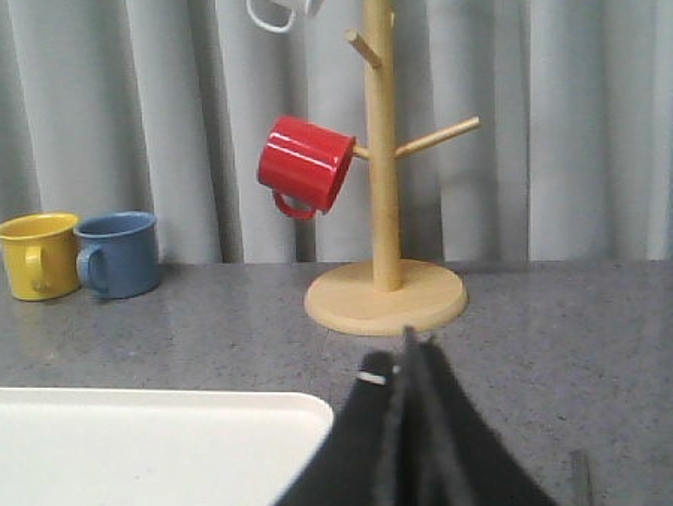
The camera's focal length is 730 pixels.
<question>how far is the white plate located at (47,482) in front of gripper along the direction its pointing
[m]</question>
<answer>0.257</answer>
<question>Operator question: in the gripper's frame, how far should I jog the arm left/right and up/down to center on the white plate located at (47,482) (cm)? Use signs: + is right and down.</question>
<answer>-21.1, 24.1</answer>
